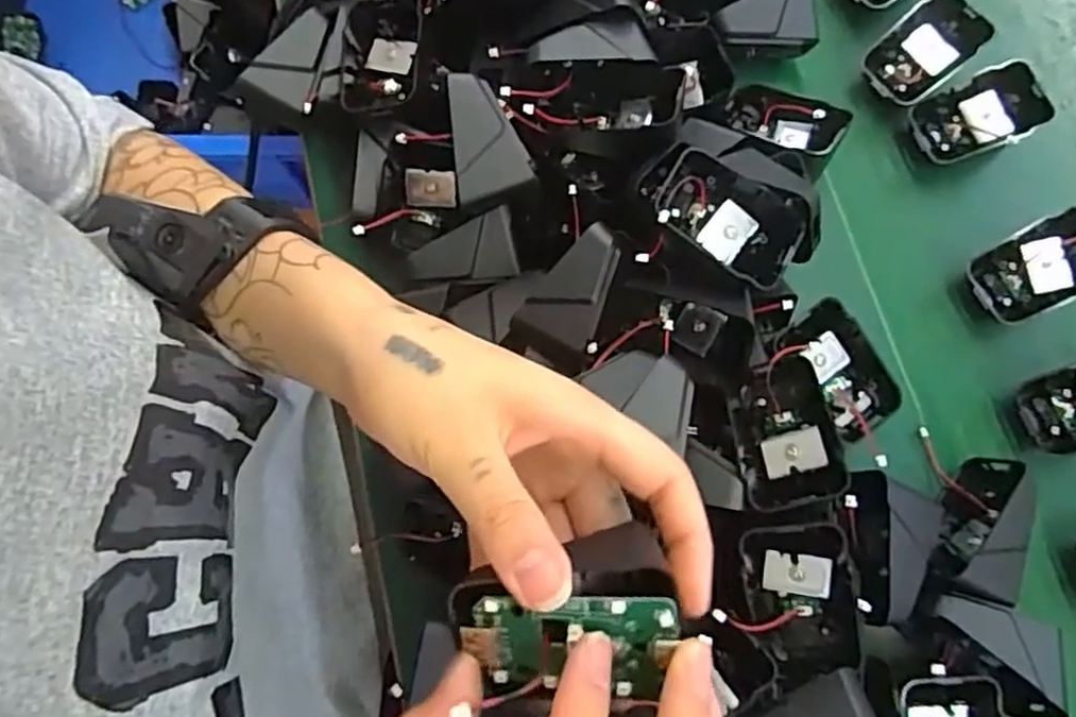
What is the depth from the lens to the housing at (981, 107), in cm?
43.3
